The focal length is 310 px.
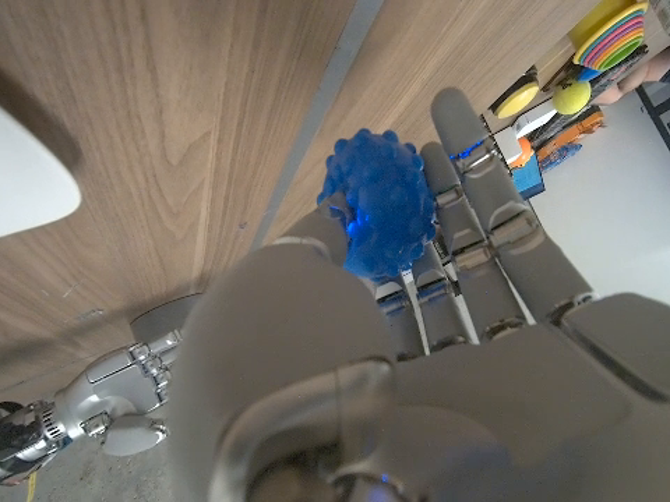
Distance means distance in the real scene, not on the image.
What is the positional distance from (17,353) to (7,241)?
0.299 meters

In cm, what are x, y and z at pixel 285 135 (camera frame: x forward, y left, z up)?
(26.2, 3.9, 8.5)

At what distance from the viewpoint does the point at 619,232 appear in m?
1.577

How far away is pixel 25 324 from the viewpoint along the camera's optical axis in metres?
0.372

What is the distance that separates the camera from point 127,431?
40.7cm

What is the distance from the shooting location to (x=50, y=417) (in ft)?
1.305

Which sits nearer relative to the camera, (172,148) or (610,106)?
(172,148)

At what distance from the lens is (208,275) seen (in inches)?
19.89

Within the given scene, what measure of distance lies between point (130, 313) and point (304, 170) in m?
0.359

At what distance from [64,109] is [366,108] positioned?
19.8cm

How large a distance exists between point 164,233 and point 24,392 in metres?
0.587

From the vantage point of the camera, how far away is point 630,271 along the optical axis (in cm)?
158.3

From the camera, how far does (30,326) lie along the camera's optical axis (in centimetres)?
38.3

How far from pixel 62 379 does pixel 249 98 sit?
2.534 feet

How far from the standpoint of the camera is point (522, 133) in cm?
68.4

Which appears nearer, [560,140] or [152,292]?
[152,292]

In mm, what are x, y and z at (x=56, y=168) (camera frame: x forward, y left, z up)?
(165, 131, 36)

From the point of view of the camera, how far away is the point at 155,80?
174mm

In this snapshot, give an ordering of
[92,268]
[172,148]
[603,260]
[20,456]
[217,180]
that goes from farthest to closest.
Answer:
[603,260]
[20,456]
[92,268]
[217,180]
[172,148]

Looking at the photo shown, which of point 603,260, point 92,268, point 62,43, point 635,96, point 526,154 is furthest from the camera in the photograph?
point 603,260

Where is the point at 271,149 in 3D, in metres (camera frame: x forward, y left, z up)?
(0.272, 0.052, 0.078)

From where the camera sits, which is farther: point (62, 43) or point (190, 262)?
point (190, 262)

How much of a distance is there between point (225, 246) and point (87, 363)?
1.536 feet
